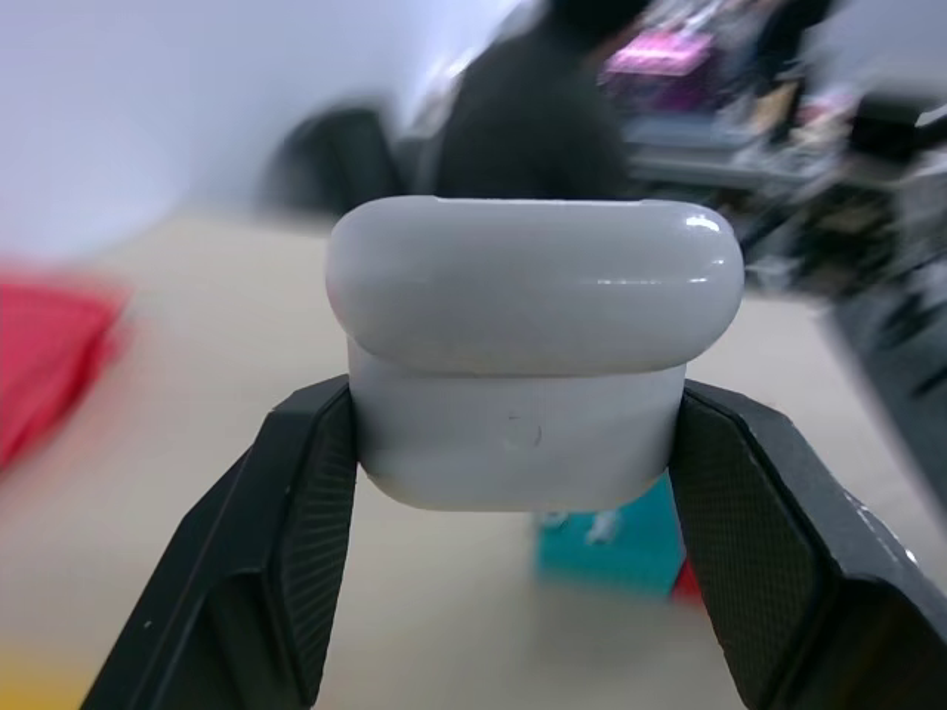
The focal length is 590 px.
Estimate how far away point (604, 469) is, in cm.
8.9
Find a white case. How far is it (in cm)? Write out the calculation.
Pixel: (533, 357)
Edges: (348, 353), (696, 357)
Apparent size = √((696 − 348)² + (357 − 353)²) = 348 px
True size ≈ 5.0 cm
Distance = focal length × true size / apparent size = 590 × 5.0 / 348 = 8.5 cm
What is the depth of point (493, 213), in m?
0.077
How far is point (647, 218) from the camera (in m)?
0.077
